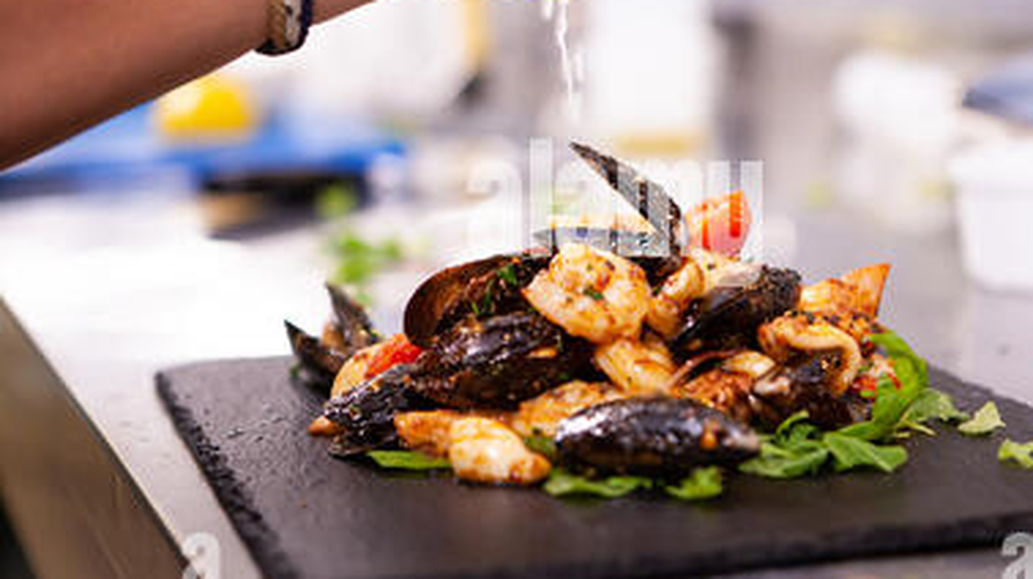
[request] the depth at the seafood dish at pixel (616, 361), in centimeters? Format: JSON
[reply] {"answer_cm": 73}
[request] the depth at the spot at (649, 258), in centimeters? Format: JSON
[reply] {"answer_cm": 76}
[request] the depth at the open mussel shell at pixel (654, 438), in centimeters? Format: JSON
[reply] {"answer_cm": 68}
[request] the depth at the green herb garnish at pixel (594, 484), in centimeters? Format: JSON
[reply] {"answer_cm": 68}
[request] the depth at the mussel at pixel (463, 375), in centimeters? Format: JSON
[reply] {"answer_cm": 72}
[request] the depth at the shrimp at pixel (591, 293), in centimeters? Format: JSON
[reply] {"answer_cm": 73}
